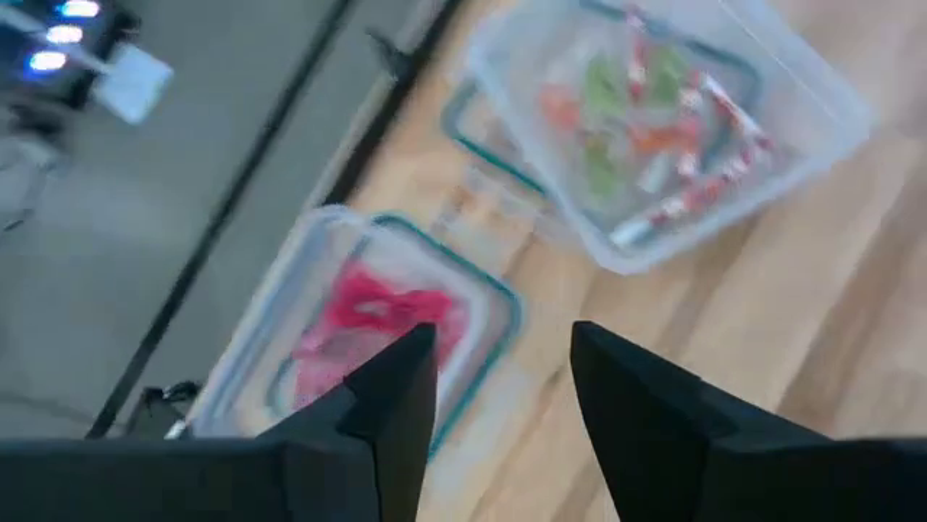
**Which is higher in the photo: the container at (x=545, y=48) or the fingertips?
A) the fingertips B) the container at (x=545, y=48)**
B) the container at (x=545, y=48)

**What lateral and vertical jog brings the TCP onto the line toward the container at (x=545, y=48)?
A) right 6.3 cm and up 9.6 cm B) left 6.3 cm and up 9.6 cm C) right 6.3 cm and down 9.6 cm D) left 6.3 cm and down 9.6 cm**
A) right 6.3 cm and up 9.6 cm

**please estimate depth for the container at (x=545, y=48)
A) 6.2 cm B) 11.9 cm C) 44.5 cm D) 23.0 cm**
C) 44.5 cm

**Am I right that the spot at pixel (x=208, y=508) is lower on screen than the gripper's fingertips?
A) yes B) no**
A) yes

